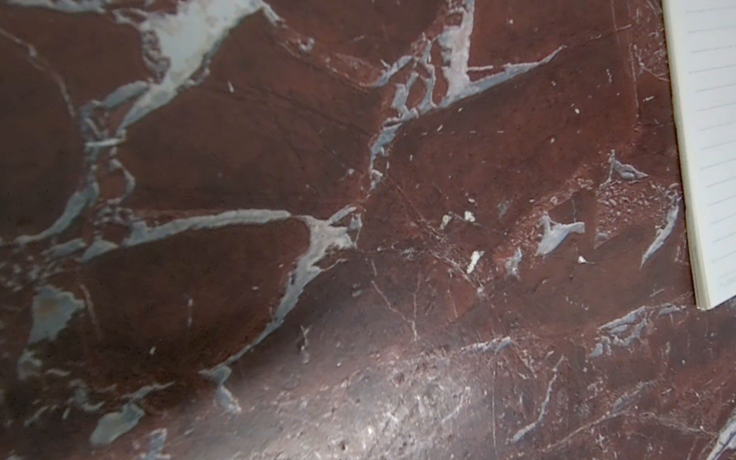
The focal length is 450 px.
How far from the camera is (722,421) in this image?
8.55 inches

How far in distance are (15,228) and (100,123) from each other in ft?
0.102

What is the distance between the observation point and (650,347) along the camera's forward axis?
0.647 ft

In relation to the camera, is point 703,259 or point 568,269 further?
point 703,259

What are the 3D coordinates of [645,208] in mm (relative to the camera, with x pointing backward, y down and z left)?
(-193, -9, -120)

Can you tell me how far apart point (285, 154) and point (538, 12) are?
0.109m

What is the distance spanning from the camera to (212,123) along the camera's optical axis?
0.128 meters

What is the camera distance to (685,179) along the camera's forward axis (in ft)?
0.654

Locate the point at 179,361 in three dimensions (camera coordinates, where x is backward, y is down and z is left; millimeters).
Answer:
(-127, 34, 52)

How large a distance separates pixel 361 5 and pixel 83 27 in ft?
0.253

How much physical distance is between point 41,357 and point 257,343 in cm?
5.3

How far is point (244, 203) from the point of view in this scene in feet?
0.432

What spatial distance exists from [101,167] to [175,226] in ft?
0.074

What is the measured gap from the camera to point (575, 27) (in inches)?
6.87

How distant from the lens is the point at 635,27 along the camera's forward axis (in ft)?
0.614

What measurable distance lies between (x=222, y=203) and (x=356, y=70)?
56 millimetres

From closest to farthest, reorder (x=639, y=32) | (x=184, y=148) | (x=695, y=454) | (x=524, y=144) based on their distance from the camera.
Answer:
1. (x=184, y=148)
2. (x=524, y=144)
3. (x=639, y=32)
4. (x=695, y=454)

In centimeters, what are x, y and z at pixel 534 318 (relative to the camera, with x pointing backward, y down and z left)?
(-17.2, 3.2, -6.4)

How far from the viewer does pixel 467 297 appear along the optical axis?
6.33 inches

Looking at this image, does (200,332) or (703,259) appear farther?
(703,259)

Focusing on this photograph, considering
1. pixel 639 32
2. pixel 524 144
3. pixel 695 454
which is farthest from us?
pixel 695 454

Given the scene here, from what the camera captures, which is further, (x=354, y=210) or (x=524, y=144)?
(x=524, y=144)

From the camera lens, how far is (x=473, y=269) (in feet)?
0.528
